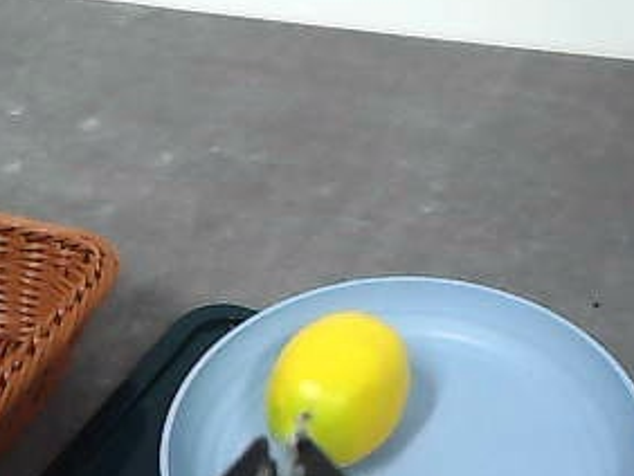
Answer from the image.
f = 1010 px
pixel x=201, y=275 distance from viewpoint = 562 millimetres
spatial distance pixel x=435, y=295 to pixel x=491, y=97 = 263 millimetres
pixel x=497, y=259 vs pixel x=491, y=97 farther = pixel x=491, y=97
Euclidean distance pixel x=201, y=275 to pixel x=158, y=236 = 50 millimetres
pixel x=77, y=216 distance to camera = 617 millimetres
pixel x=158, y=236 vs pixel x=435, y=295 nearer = pixel x=435, y=295
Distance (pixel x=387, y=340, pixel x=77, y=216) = 265 millimetres
